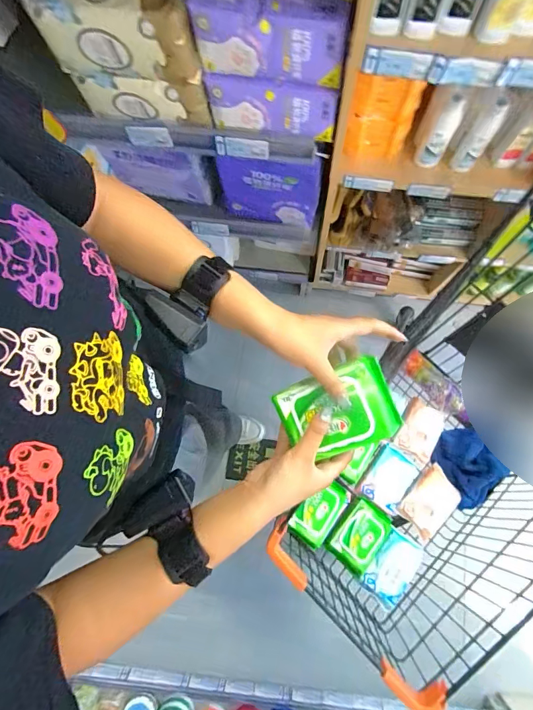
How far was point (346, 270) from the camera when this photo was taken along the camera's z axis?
128.5cm

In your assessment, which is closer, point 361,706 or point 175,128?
point 175,128

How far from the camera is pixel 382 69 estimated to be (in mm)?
486

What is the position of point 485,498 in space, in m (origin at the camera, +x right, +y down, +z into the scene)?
(0.495, 0.318, 0.839)

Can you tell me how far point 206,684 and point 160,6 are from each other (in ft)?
5.038

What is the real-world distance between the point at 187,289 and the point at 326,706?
1.288m

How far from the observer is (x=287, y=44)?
48.6cm

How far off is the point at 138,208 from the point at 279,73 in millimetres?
342

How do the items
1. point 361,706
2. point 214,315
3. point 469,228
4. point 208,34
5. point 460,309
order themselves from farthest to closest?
point 361,706, point 469,228, point 460,309, point 208,34, point 214,315

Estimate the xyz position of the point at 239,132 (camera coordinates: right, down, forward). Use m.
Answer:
(-0.044, -0.387, 0.646)

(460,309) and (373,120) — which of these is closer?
(373,120)

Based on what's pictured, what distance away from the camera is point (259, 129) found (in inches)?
24.87

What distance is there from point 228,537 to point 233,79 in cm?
61.9

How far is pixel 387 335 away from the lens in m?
0.405

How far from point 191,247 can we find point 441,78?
0.418 metres

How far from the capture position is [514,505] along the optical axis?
752 millimetres

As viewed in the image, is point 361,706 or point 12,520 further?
point 361,706

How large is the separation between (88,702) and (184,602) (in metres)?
0.469

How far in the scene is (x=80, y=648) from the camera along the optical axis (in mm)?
339

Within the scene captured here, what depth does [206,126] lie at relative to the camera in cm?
65.2

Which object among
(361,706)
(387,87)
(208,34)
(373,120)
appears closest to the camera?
(208,34)

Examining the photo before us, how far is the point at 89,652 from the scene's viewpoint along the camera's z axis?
342 mm

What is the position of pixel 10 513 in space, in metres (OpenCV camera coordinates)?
(-0.125, 0.077, 0.203)
